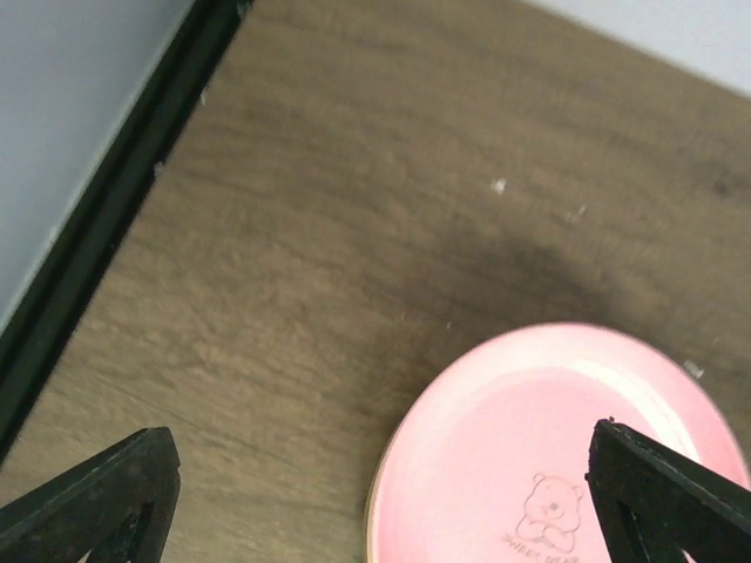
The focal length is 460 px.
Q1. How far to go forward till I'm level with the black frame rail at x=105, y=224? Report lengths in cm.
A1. about 22.5 cm

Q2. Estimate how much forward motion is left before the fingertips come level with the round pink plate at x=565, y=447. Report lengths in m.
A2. about 0.117 m

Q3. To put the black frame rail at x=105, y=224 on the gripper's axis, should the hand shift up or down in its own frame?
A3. down

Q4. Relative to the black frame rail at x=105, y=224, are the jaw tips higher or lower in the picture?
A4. lower

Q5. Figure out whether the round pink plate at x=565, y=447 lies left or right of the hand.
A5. right

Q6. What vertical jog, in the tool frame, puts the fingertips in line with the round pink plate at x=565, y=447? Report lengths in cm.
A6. down by 11.3 cm

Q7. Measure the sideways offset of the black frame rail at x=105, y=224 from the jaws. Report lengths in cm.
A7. left by 18.7 cm

